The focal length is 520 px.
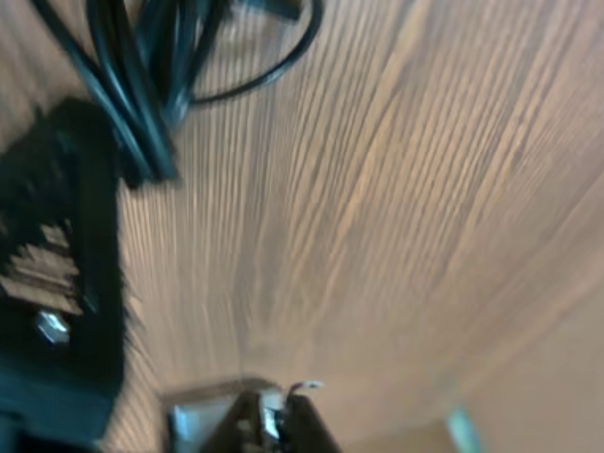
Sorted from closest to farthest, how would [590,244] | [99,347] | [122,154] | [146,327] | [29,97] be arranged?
1. [99,347]
2. [122,154]
3. [29,97]
4. [146,327]
5. [590,244]

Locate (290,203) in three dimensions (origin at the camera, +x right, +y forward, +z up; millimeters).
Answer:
(-8, 346, 15)

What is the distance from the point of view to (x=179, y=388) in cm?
54.4

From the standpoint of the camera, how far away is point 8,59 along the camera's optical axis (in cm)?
21.3

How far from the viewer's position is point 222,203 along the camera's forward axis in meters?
0.326

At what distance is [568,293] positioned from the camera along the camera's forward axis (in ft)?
2.130

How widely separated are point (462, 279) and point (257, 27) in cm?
36.9

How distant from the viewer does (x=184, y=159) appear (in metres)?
0.287

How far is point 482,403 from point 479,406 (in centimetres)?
1.7

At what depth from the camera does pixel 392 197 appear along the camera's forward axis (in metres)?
0.374

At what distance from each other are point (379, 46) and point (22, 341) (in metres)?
0.219

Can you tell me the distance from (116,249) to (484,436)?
97.7 centimetres

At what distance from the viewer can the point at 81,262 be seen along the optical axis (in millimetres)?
127

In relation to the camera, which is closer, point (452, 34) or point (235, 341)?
point (452, 34)

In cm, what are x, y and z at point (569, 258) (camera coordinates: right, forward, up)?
(28.3, 55.6, -3.5)

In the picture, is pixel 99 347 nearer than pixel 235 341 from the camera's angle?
Yes

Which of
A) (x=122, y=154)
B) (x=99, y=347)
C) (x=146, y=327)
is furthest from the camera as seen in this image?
(x=146, y=327)

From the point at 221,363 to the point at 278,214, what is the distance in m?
0.235

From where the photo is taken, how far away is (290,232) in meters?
0.373

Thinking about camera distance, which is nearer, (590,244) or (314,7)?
(314,7)

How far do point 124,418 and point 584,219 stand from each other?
1.714 feet

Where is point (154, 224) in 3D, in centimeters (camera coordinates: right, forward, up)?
(-9.4, 32.3, 0.1)

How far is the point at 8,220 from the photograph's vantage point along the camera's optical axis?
0.125m
